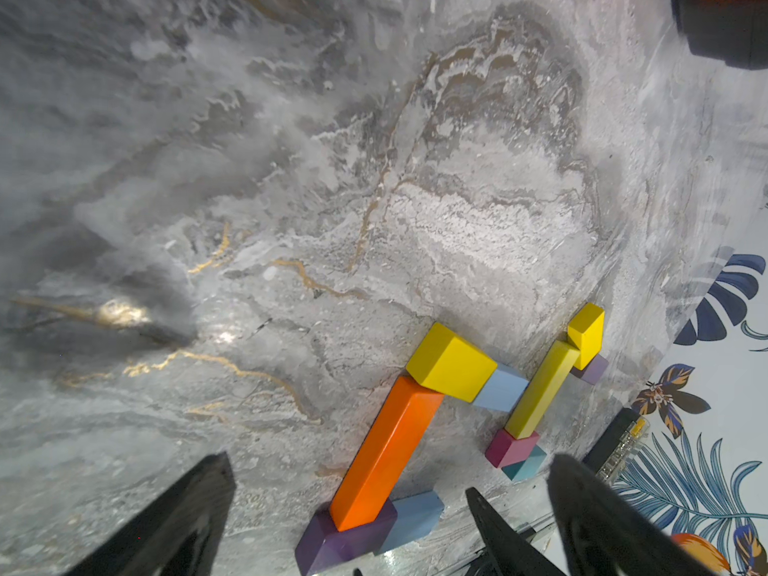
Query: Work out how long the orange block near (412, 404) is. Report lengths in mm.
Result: 92 mm
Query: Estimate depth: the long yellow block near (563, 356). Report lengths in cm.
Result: 28.7 cm
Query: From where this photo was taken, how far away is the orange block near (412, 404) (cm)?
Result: 17.9 cm
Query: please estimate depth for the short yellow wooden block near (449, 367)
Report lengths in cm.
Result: 18.0 cm
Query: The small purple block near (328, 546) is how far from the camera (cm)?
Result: 19.1 cm
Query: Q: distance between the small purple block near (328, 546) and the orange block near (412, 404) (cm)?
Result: 9.3 cm
